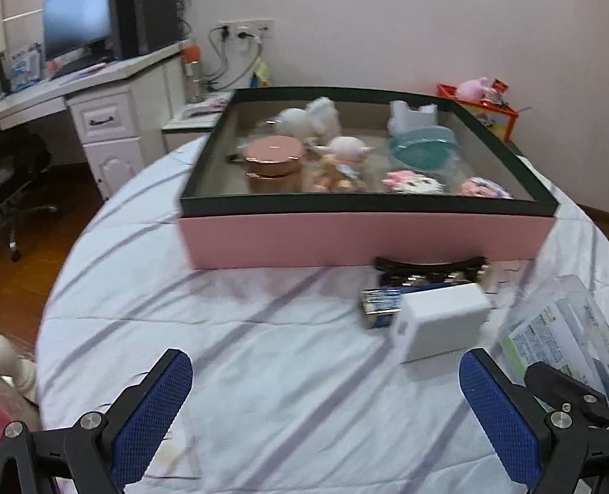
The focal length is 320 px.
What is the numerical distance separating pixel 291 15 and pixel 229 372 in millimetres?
1400

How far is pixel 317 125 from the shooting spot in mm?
312

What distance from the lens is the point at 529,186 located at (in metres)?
0.23

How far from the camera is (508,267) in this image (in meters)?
0.22

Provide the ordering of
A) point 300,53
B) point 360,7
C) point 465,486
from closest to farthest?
point 465,486 → point 360,7 → point 300,53

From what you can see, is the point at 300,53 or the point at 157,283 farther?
the point at 300,53

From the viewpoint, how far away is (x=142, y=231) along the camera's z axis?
0.808 feet

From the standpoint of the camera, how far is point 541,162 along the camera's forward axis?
1364mm

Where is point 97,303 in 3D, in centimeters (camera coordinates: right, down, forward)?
(-14.7, 3.8, 19.1)

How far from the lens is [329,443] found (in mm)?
136

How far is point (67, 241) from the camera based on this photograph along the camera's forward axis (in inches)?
50.52

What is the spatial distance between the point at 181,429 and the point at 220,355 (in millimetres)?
49

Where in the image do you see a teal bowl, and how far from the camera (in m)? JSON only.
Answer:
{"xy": [423, 150], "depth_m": 0.278}

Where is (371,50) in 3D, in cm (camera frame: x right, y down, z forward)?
(27.1, -84.0, 117.0)

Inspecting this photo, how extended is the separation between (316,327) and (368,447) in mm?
77

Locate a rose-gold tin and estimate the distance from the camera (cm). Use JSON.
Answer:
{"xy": [276, 163], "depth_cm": 22.1}

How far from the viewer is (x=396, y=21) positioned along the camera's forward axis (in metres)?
1.06

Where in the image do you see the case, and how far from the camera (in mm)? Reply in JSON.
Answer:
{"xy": [582, 338], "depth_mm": 109}

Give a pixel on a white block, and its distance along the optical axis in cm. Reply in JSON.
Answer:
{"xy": [441, 325], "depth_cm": 15.2}

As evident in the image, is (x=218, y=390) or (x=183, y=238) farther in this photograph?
(x=183, y=238)

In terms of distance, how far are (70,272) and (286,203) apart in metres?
0.19
